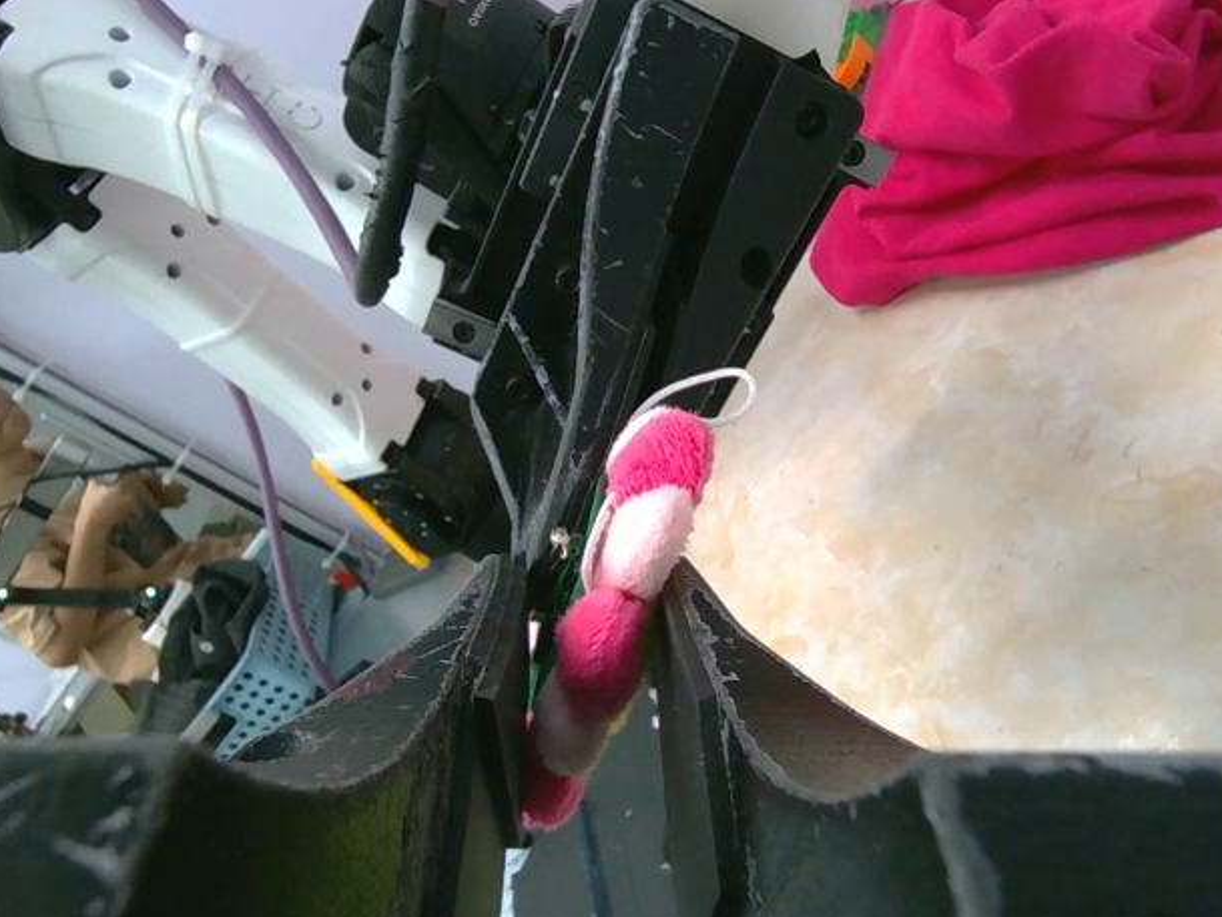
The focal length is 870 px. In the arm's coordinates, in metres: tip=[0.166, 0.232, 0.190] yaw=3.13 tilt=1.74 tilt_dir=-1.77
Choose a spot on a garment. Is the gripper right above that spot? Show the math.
Garment: pixel (1108, 99)
Going straight down, the gripper lands at: (593, 571)
Error right in the image ≈ 0.145 m
Error up in the image ≈ 0.215 m
Image right, in the arm's axes = (cos(yaw), sin(yaw)) = (cos(3.13), sin(3.13)) = (-1.000, 0.012)
Image up, in the arm's axes = (-sin(yaw), cos(yaw)) = (-0.012, -1.000)
Move = error right × image right + error up × image up = 0.145 × (-1.000, 0.012) + 0.215 × (-0.012, -1.000) = (-0.148, -0.213) m
Target = tip + move = (0.166, 0.232) + (-0.148, -0.213) = (0.018, 0.019) m
Distance to move = √((-0.148)² + (-0.213)²) = 0.259 m
Lined up (within 0.02 m)? 0.259 ≥ 0.02, so no
